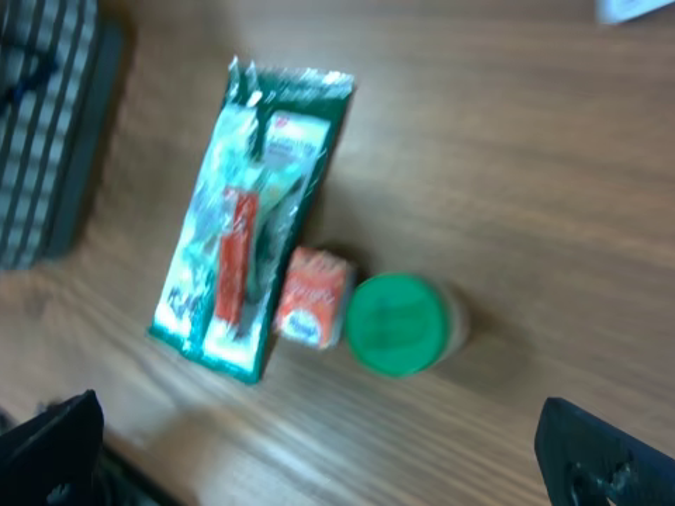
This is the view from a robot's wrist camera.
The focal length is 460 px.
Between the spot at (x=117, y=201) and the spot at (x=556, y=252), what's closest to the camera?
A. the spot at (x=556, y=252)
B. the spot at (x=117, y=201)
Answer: A
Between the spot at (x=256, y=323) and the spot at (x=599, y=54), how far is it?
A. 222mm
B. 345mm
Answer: B
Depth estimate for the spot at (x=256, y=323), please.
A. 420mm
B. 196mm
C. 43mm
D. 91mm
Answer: A
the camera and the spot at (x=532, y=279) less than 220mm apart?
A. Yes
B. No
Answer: B
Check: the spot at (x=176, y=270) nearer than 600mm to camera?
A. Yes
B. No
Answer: A
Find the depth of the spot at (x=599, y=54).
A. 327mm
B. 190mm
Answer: A
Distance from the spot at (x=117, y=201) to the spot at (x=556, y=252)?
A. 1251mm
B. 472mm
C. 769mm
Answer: B
